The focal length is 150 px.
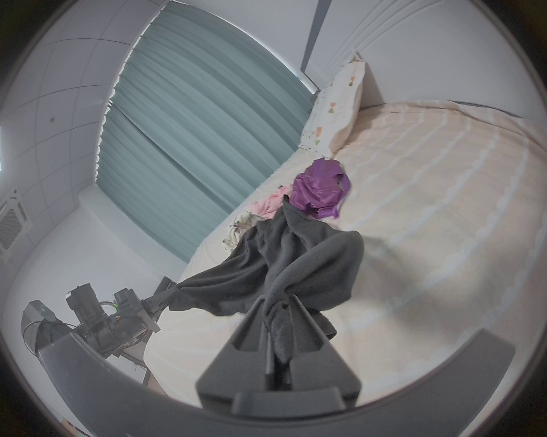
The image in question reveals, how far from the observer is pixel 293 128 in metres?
1.34

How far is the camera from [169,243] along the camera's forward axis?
240.1cm

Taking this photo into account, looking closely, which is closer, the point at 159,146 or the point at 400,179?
the point at 400,179

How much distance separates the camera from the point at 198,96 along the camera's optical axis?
114.8cm

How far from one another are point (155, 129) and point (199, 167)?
0.77m

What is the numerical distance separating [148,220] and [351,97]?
3.07m

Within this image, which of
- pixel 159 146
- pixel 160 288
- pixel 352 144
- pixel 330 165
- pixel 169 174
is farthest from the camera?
pixel 160 288

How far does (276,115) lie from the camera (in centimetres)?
127.1

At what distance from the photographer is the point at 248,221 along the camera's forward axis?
512mm

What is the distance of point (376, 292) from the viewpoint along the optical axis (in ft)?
0.50

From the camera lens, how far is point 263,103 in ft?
3.97

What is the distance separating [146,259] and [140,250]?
20.6 cm

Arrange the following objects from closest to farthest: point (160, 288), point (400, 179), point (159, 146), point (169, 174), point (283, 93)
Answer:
point (400, 179) → point (283, 93) → point (159, 146) → point (169, 174) → point (160, 288)

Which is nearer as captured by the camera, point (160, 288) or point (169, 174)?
point (169, 174)

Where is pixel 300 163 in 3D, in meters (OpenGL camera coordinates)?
(0.148, 0.296, -0.760)

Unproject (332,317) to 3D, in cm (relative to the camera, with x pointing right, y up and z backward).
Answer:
(8.2, -13.7, -17.4)

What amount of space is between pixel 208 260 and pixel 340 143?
38.40 inches

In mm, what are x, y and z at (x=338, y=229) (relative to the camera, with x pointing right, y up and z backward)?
(128, -22, -278)

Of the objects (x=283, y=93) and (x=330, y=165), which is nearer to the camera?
(x=330, y=165)

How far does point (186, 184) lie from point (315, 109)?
1703 mm

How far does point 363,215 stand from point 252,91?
61.16 inches

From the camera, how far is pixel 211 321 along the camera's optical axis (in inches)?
15.42

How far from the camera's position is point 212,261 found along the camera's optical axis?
0.81m
